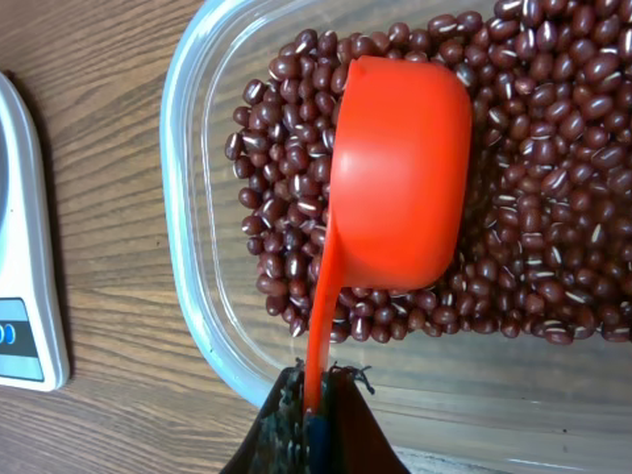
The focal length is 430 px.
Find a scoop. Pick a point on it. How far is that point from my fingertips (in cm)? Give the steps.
Where the fingertips would meet: at (326, 392), depth ≈ 9.5 cm
Scoop: at (402, 146), depth ≈ 9.4 cm
Ahead = object depth - fingertip depth = 9.4 - 9.5 = -0.1 cm
Right of the fingertips ≈ 1.7 cm
Down from the fingertips ≈ -5.4 cm
Distance = √(ahead² + right² + down²) = √((-0.1)² + 1.7² + (-5.4)²) = 5.7 cm
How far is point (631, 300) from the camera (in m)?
0.107
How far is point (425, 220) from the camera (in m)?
0.097
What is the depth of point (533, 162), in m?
0.115
